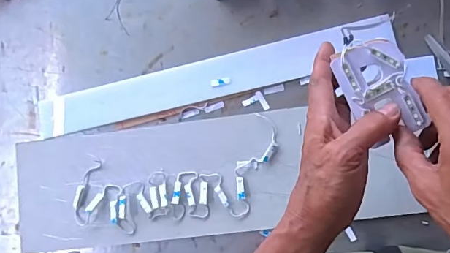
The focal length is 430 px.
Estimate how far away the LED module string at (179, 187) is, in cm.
51.7
